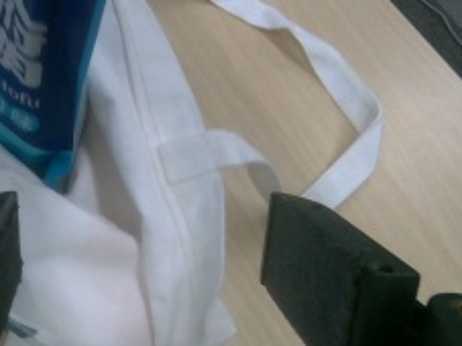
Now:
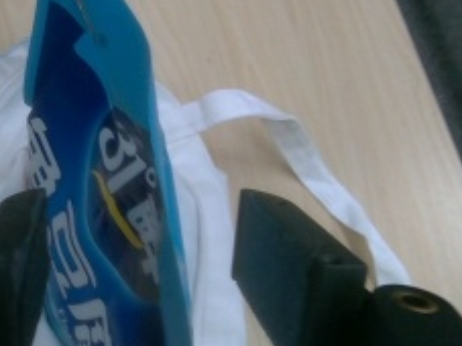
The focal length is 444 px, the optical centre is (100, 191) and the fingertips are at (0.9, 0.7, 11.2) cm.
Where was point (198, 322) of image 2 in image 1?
[141, 98]
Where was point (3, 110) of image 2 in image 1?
out of view
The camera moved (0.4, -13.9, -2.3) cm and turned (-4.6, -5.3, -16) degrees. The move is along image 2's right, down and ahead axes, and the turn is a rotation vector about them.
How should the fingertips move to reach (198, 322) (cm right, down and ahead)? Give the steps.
In image 1: (141, 98)
Lens distortion: small
With the camera's turn undone = (141, 98) rotated by (4.6, 5.3, 16) degrees = (214, 80)
Parallax in y = 80 − 322 = -242 px
Pixels from centre = 80 − 191 = -111 px
Depth = (focal length × move down − pixels from centre × move ahead) ÷ parallax = (444 × (-13.9) − (-111) × (-2.3)) ÷ (-242) = (-6171.6 − 255.3) ÷ (-242) = -6426.9 ÷ (-242) = 26.6 cm
Right of the camera = (x − centre x) × depth ÷ focal length = (198 − 100) × 26.6 ÷ 444 = 5.9 cm
Down from the camera = (y − centre y) × depth ÷ focal length = (322 − 191) × 26.6 ÷ 444 = 7.8 cm
Offset = (right, down, depth) − fingertips = (5.9, 7.8, 26.6) − (0.9, 0.7, 11.2) = (5.0, 7.1, 15.4) cm
Between the fingers? no
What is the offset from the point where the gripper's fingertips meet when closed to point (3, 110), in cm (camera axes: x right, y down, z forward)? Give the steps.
In image 1: out of view, so can't triangulate
Estimated depth ≈ 31.1 cm
Right of the camera = (x − centre x) × depth ÷ focal length = (3 − 100) × 31.1 ÷ 444 = -6.8 cm
Down from the camera = (y − centre y) × depth ÷ focal length = (110 − 191) × 31.1 ÷ 444 = -5.7 cm
Offset = (right, down, depth) − fingertips = (-6.8, -5.7, 31.1) − (0.9, 0.7, 11.2) = (-7.7, -6.4, 19.9) cm
Between the fingers? no
